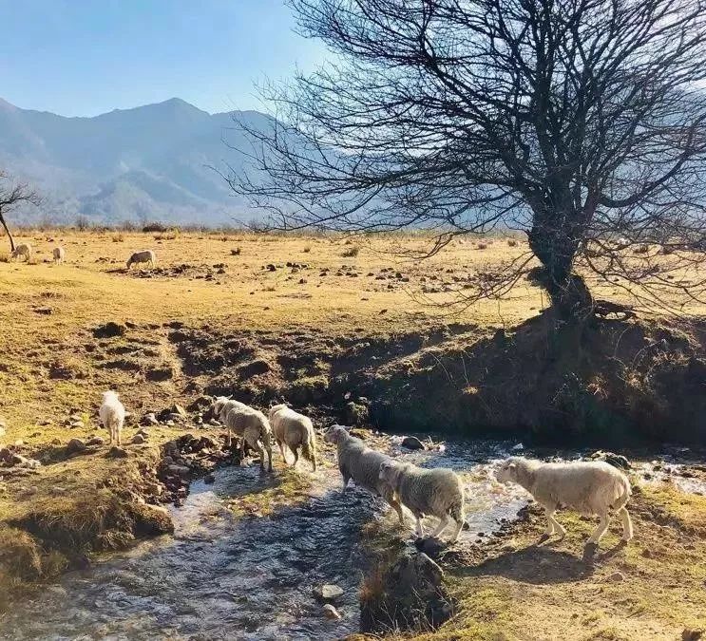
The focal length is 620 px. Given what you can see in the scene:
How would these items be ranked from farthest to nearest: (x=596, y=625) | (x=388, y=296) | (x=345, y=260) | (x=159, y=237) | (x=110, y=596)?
(x=159, y=237)
(x=345, y=260)
(x=388, y=296)
(x=110, y=596)
(x=596, y=625)

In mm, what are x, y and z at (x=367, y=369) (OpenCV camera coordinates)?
(311, 1078, 13516)

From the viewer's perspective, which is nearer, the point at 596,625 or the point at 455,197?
the point at 596,625

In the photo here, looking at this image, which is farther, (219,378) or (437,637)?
(219,378)

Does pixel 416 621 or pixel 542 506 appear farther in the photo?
pixel 542 506

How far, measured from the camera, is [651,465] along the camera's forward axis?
1019 cm

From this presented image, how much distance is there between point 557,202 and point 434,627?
5500 mm

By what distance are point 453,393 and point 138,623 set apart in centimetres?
766

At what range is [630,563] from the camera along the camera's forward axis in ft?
21.7

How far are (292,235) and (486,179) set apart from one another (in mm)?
28238

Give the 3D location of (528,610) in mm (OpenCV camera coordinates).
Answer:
(1638, 2701, 5773)

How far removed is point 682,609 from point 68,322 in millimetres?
14253

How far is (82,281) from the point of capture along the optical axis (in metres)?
20.3

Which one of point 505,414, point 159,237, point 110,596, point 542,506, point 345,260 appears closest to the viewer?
point 110,596

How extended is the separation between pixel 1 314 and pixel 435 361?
36.3ft

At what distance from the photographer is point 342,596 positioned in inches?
271

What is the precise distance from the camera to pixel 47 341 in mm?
14219

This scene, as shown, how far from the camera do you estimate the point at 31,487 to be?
8.30 meters

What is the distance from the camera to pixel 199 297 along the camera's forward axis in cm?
1875

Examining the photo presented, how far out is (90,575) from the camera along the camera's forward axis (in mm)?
7242

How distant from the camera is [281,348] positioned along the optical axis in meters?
14.4

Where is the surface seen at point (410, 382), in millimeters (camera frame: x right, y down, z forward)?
(1214, 1294, 12977)

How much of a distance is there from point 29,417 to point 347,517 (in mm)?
6384
